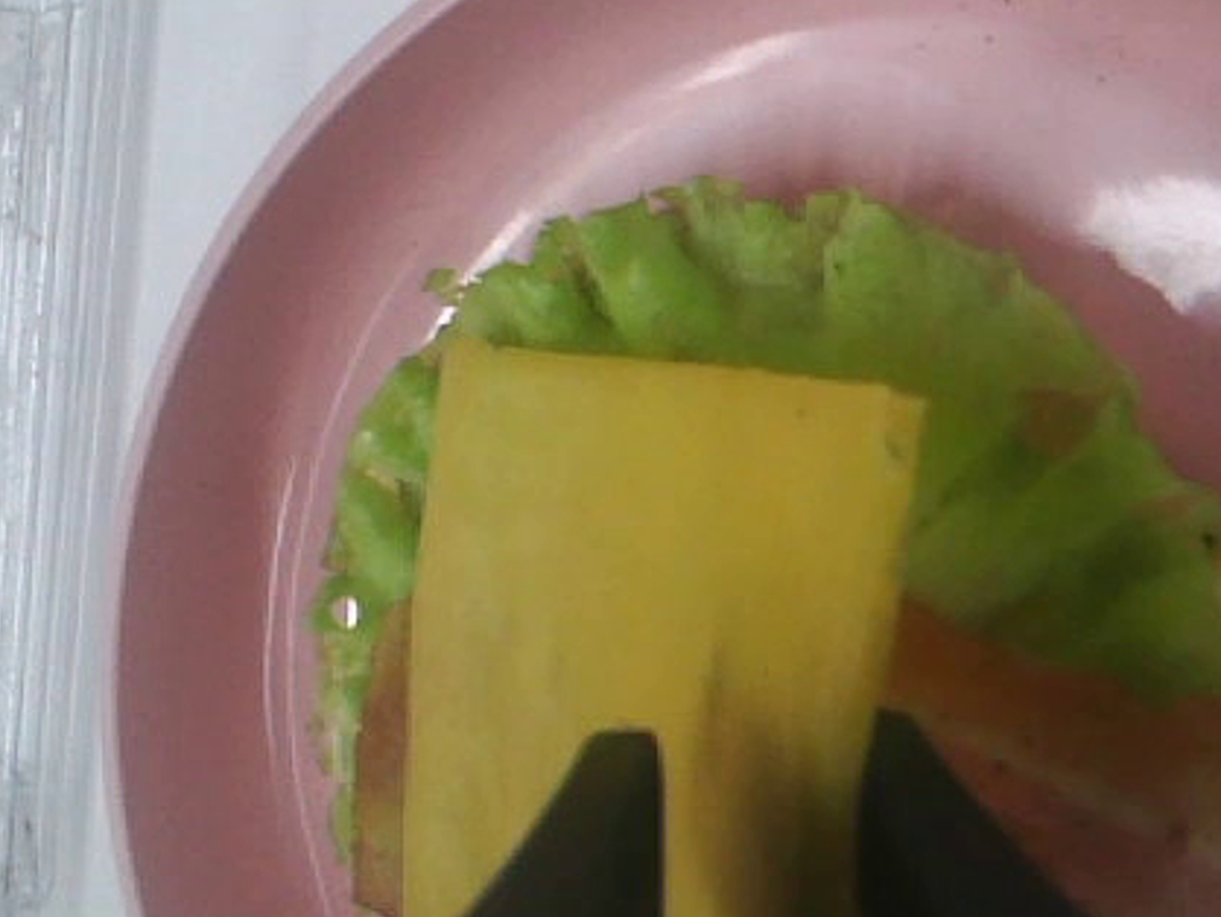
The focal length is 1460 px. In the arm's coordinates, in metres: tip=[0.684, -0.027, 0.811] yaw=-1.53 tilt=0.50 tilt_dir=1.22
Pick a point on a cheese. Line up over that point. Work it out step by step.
Cheese: at (638, 562)
Spot straight below the gripper: (724, 825)
Gap right in the picture ≈ -0.015 m
Gap up in the picture ≈ 0.018 m
Picture right, in the arm's axes = (cos(yaw), sin(yaw)) = (cos(-1.53), sin(-1.53)) = (0.041, -0.999)
Picture up, in the arm's axes = (-sin(yaw), cos(yaw)) = (0.999, 0.041)
Move = gap right * picture right + gap up * picture up = -0.015 * (0.041, -0.999) + 0.018 * (0.999, 0.041) = (0.017, 0.016) m
Target = tip + move = (0.684, -0.027) + (0.017, 0.016) = (0.701, -0.011) m
Distance to move = sqrt(0.017^2 + 0.016^2) = 0.023 m
Lined up already (within 0.02 m)? 0.023 >= 0.02, so no
